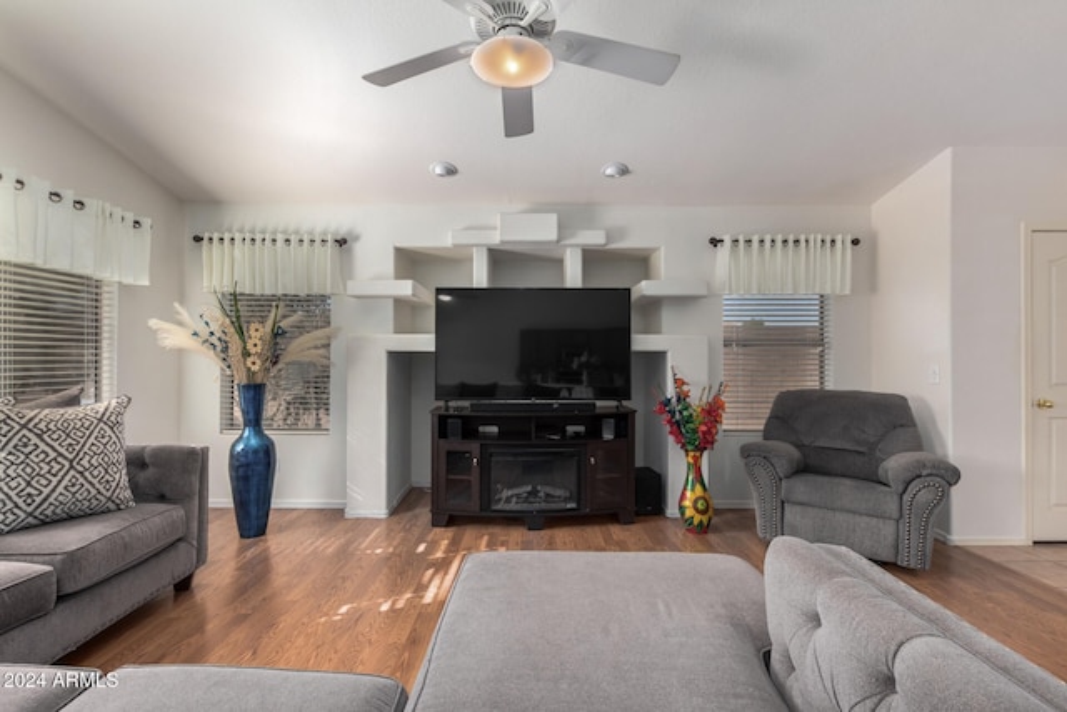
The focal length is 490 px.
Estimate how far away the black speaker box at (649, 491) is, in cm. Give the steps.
Edges: (648, 466), (649, 516)
Physical size: about 35.7 cm
Apparent size = sqrt((649 - 648)^2 + (516 - 466)^2) = 50 px
Depth = focal length * physical size / apparent size = 490 * 35.7 / 50 = 349.9 cm
